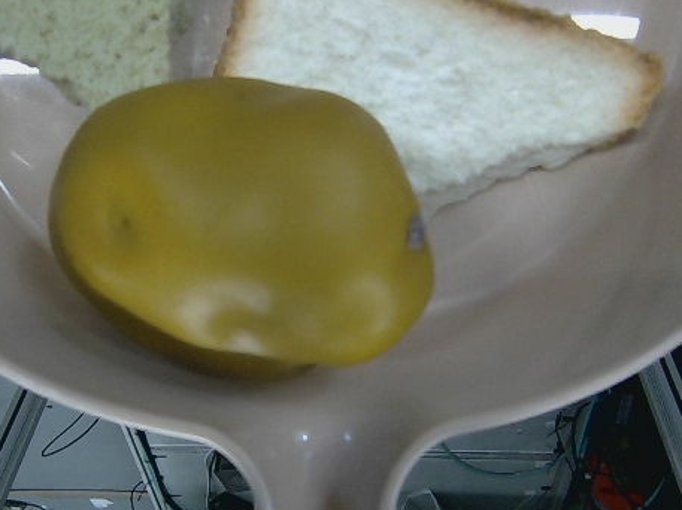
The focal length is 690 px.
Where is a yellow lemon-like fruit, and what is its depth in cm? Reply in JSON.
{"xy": [233, 215], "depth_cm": 13.8}
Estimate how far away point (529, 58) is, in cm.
17.6
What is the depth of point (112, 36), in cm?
18.0
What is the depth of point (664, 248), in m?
0.159
